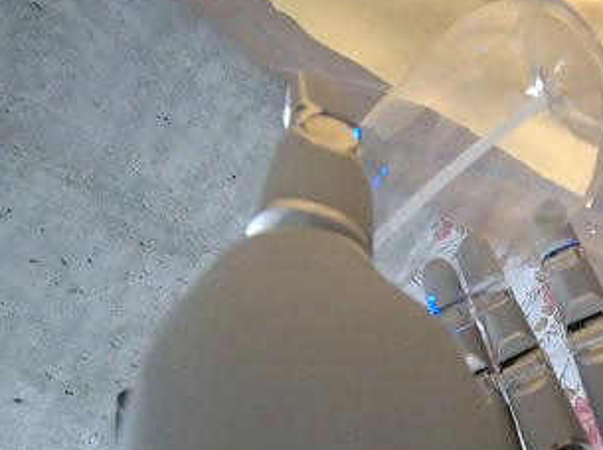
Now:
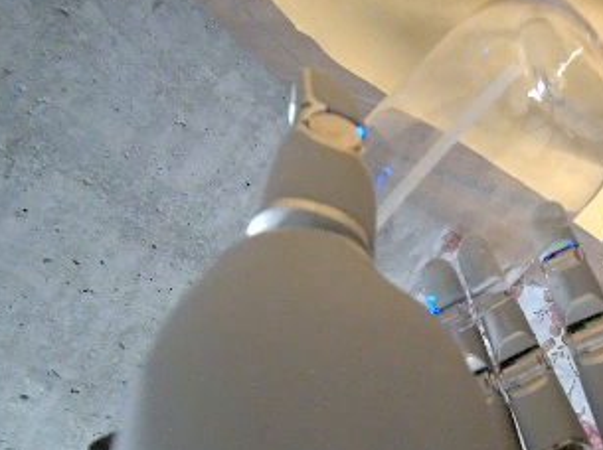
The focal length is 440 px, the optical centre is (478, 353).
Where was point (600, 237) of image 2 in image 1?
[587, 204]
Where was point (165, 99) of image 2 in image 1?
[145, 92]
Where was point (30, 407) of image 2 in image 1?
[24, 410]
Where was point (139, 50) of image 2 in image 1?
[116, 42]
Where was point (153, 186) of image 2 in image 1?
[137, 182]
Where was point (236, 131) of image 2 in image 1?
[219, 123]
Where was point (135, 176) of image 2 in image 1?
[119, 172]
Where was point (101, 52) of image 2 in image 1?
[78, 46]
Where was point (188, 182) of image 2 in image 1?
[173, 177]
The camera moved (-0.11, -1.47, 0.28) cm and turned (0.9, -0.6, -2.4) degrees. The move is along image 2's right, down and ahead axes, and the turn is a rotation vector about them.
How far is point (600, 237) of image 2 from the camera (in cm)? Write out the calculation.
In image 1: (587, 204)
Lens distortion: small, but non-square pixels can throw off triangulation
Depth: about 31.3 cm
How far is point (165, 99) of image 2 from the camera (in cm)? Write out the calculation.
In image 1: (145, 92)
Lens distortion: small, but non-square pixels can throw off triangulation
Depth: about 61.0 cm
